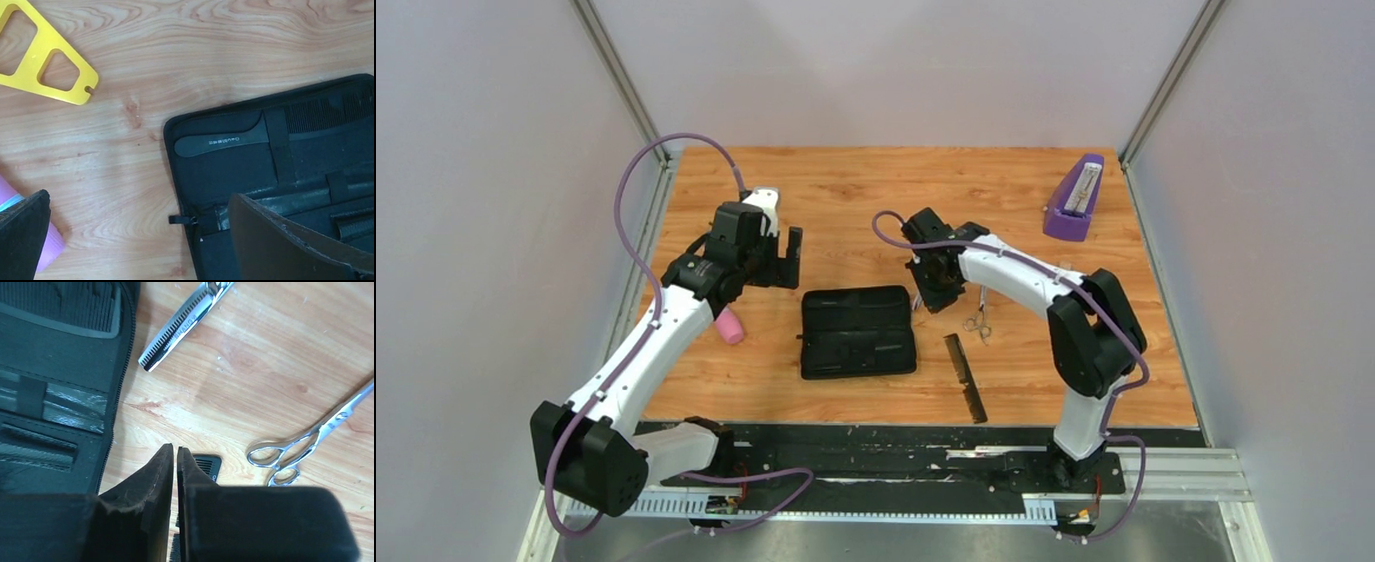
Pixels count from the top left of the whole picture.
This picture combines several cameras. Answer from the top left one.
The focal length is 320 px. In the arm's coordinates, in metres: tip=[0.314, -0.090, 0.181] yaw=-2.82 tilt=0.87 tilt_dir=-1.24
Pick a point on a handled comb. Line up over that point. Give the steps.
Handled comb: pixel (235, 137)
Where the gripper would land: (142, 175)
Offset right in the image ≈ 0.091 m
Offset up in the image ≈ 0.039 m
Image right, in the arm's axes = (cos(yaw), sin(yaw)) = (cos(-2.82), sin(-2.82)) = (-0.949, -0.316)
Image up, in the arm's axes = (-sin(yaw), cos(yaw)) = (0.316, -0.949)
Move = offset right · image right + offset up · image up = 0.091 · (-0.949, -0.316) + 0.039 · (0.316, -0.949) = (-0.074, -0.066) m
Target = tip + move = (0.314, -0.090) + (-0.074, -0.066) = (0.240, -0.156) m
Distance to move = √((-0.074)² + (-0.066)²) = 0.099 m
Lined up already (within 0.02 m)? 0.099 ≥ 0.02, so no
